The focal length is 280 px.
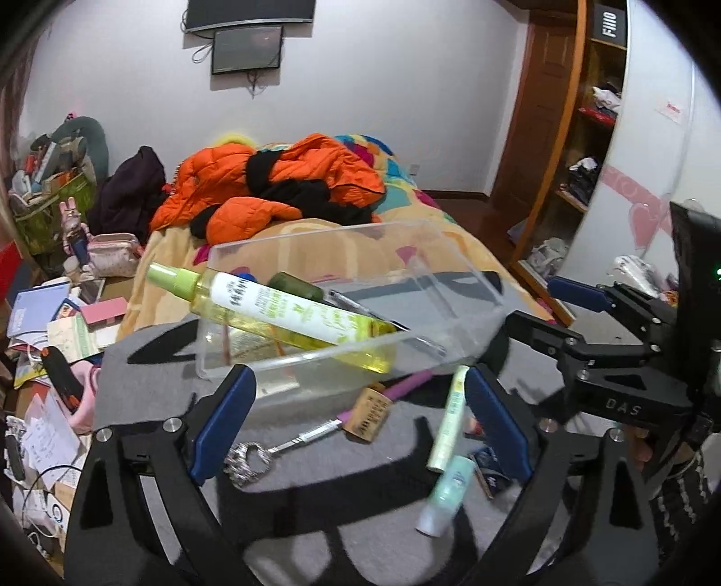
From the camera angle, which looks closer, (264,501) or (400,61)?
(264,501)

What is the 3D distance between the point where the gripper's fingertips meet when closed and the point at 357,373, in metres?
0.09

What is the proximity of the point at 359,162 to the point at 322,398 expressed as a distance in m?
0.82

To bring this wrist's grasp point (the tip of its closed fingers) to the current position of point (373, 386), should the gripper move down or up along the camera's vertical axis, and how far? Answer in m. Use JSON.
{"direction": "down", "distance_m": 0.049}

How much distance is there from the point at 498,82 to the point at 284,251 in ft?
8.01

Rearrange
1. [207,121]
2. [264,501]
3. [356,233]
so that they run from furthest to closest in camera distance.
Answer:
[207,121] → [356,233] → [264,501]

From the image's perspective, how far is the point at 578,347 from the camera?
111mm

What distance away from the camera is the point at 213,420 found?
72 mm

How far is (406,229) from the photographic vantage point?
0.33 m

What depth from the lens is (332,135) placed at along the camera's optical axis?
160.5 centimetres

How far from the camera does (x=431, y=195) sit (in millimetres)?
2194

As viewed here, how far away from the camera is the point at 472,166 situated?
2.15m

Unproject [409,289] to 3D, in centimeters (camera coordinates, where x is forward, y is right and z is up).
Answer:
(34.5, 6.1, 0.3)

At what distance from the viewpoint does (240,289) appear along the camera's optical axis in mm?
193

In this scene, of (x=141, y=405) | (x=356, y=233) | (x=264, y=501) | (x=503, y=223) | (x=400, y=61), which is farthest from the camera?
(x=503, y=223)

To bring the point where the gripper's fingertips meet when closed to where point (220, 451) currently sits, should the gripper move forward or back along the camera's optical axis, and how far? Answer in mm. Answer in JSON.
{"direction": "back", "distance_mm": 60}

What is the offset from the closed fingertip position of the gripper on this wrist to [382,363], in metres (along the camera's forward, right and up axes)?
(0.087, 0.018, -0.023)

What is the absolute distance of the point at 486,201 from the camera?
2.38 meters

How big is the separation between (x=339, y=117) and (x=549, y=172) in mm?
1299

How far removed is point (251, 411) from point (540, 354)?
0.32 metres

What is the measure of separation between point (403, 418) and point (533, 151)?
229.9cm

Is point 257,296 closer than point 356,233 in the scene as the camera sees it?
Yes

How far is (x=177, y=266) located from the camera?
55.6 cm

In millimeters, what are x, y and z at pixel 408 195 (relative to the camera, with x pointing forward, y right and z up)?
(849, 155, 308)

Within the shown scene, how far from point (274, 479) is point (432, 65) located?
2192 mm

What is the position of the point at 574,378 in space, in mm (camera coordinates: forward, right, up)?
(96, 99, -41)
